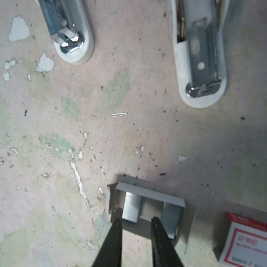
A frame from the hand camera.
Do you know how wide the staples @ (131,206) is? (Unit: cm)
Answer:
approximately 1.3 centimeters
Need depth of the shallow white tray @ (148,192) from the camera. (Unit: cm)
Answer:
approximately 11.4 centimeters
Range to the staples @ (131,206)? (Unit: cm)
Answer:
approximately 11.6 centimeters
